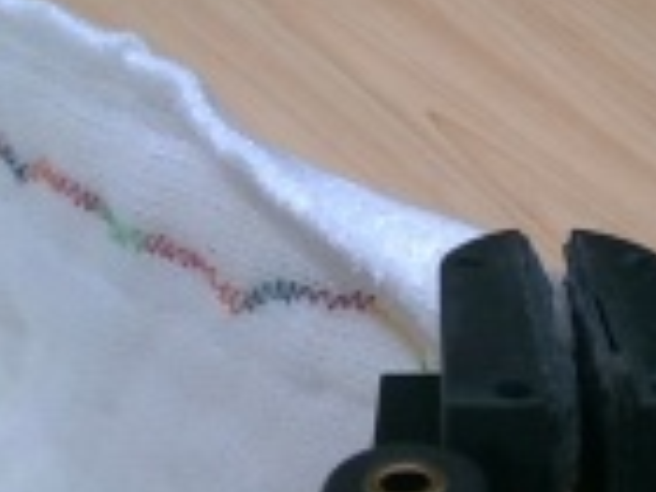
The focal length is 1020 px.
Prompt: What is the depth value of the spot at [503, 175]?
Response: 307 millimeters.

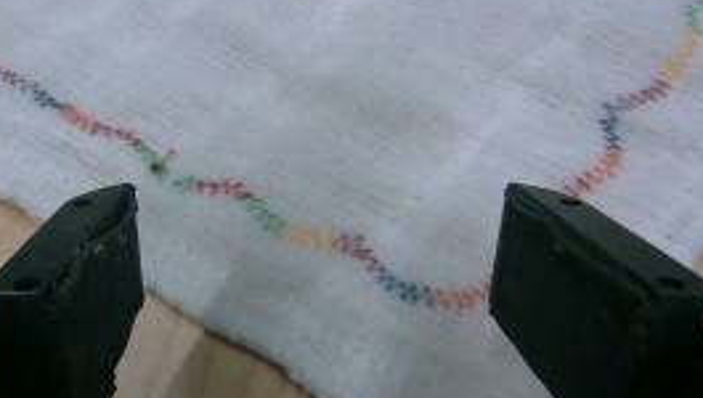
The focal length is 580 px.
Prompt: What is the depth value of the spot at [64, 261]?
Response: 72 millimeters.

